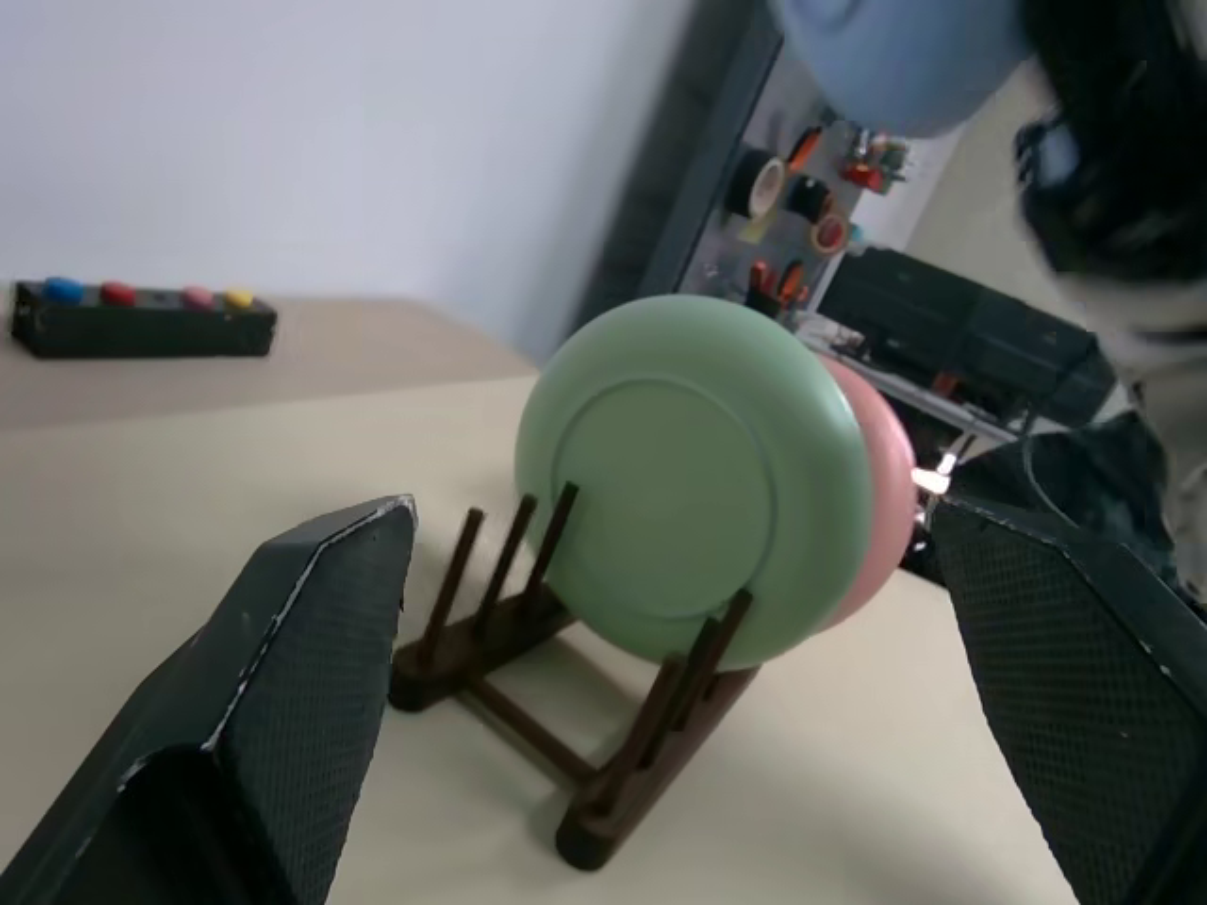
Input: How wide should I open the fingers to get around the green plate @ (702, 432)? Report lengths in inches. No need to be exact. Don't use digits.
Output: seven inches
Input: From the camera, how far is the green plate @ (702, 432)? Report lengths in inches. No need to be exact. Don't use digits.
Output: thirteen inches
